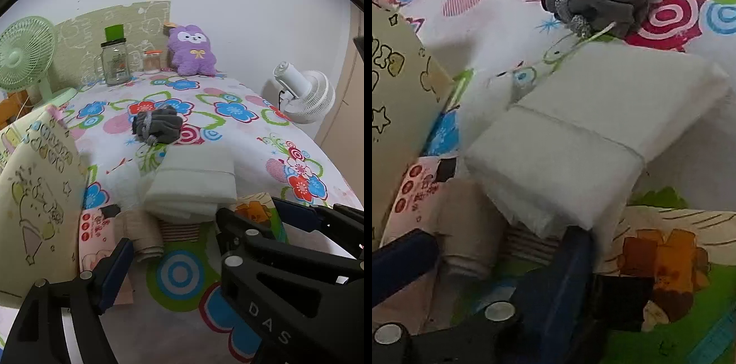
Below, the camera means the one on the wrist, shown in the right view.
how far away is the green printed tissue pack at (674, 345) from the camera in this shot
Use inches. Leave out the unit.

3.9

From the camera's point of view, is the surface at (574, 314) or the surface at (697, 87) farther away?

surface at (697, 87)

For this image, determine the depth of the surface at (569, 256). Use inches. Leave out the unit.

4.0

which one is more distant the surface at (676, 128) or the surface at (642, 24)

surface at (642, 24)

